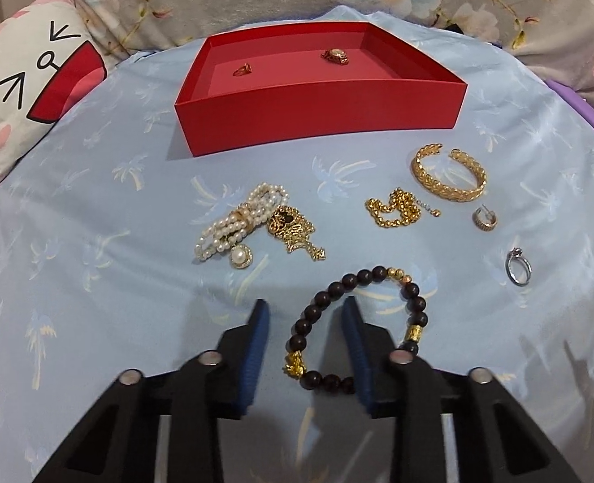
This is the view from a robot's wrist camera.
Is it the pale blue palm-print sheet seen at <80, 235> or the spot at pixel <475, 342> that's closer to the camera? Closer: the spot at pixel <475, 342>
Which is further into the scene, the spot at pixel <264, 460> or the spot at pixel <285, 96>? The spot at pixel <285, 96> is deeper.
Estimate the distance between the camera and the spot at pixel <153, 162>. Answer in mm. Maybe 206mm.
